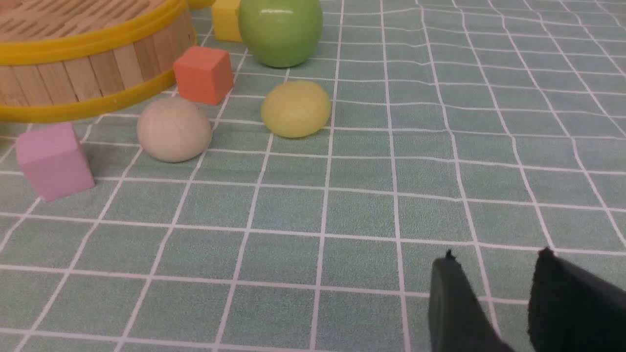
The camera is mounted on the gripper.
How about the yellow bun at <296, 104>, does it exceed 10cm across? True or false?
False
